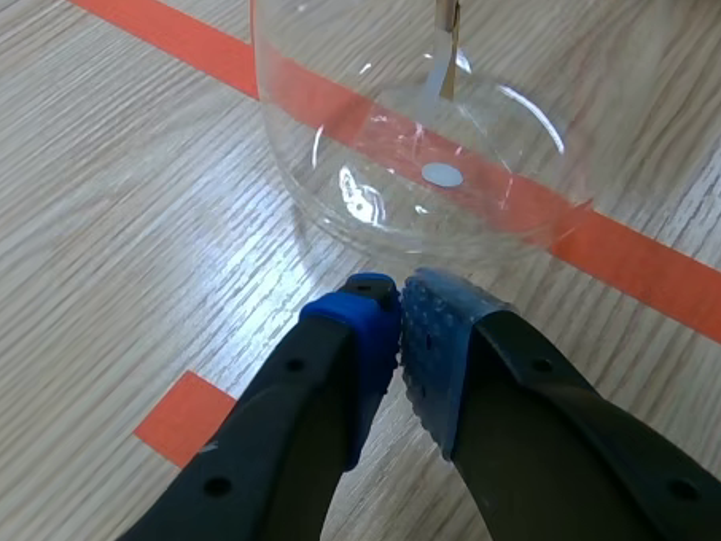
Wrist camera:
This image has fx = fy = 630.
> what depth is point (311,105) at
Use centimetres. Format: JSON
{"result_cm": 20.3}
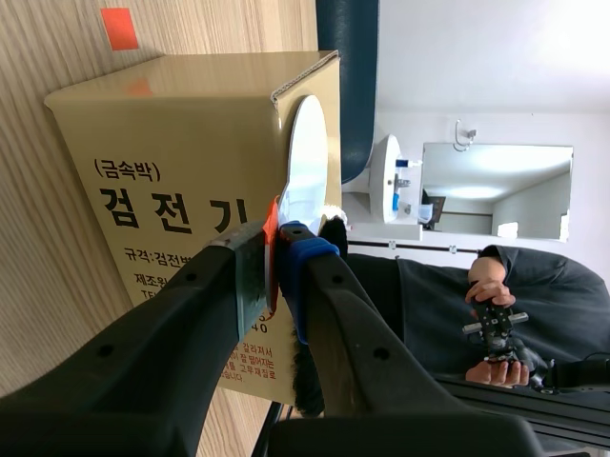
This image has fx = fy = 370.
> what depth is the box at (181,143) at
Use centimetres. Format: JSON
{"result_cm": 14.0}
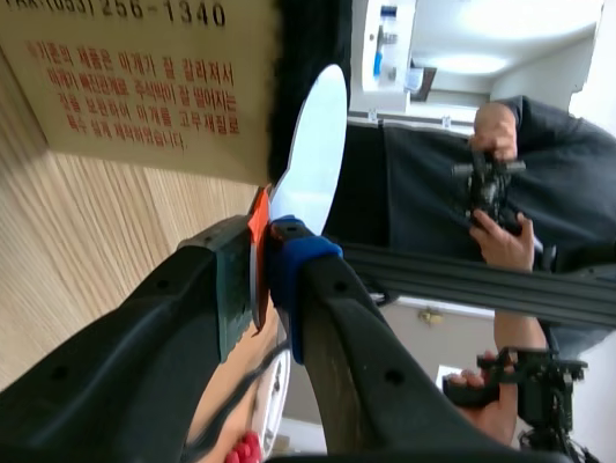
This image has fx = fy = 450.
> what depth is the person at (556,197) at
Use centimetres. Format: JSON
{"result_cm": 98.9}
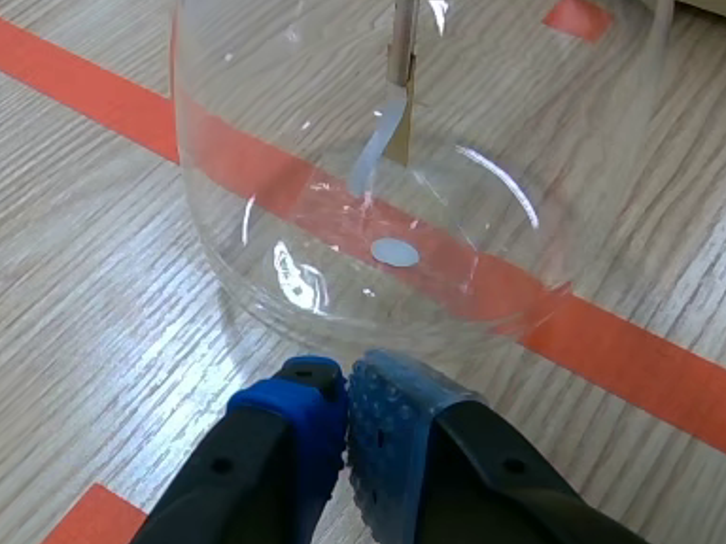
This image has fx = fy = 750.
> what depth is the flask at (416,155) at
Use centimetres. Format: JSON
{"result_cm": 21.1}
